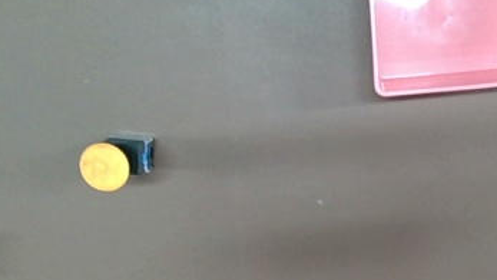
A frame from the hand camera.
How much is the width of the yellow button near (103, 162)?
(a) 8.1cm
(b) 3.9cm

b

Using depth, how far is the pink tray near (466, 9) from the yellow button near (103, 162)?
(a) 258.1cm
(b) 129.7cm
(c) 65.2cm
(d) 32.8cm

d

